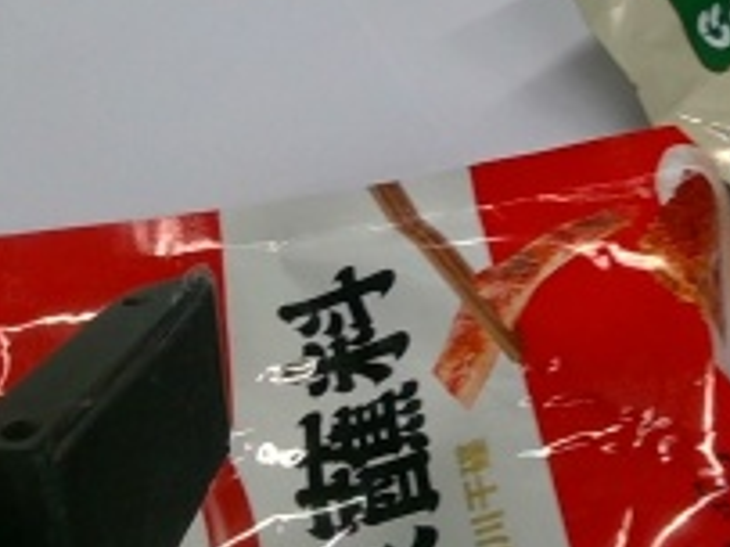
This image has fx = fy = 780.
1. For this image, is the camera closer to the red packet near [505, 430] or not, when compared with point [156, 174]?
yes
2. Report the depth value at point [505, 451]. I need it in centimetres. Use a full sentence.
Point [505, 451] appears at a camera distance of 14.1 cm.
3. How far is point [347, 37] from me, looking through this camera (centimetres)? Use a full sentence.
The camera is separated from point [347, 37] by 23.2 cm.
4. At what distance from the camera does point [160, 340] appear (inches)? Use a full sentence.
Point [160, 340] appears at a camera distance of 3.4 in.
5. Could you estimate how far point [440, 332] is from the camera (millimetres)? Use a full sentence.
Relative to the camera, point [440, 332] sits at a depth of 157 mm.
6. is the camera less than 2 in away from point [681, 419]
no
